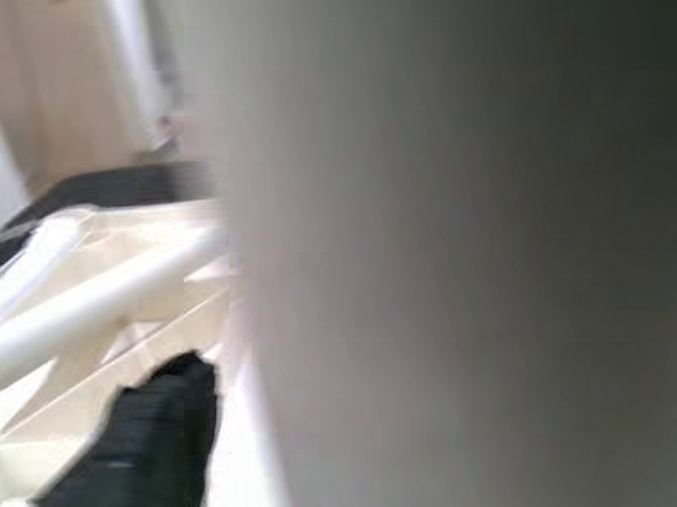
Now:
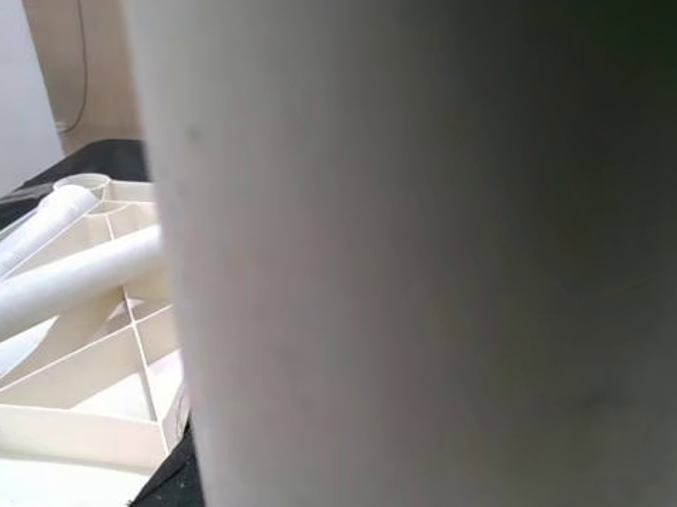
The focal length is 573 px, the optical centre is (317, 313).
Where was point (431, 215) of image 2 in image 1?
out of view
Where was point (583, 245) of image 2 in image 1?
out of view
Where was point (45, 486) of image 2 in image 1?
out of view
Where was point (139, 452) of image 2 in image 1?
hidden
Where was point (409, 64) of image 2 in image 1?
out of view
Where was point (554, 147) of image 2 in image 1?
out of view
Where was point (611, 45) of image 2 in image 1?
out of view
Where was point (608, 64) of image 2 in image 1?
out of view
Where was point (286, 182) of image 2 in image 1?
out of view
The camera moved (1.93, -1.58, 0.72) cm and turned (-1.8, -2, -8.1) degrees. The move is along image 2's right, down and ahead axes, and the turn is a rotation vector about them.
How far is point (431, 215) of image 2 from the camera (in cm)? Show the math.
Match in image 1: out of view, so can't triangulate
Estimated depth ≈ 4.5 cm
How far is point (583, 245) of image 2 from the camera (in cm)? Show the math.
Match in image 1: out of view, so can't triangulate
Estimated depth ≈ 4.4 cm
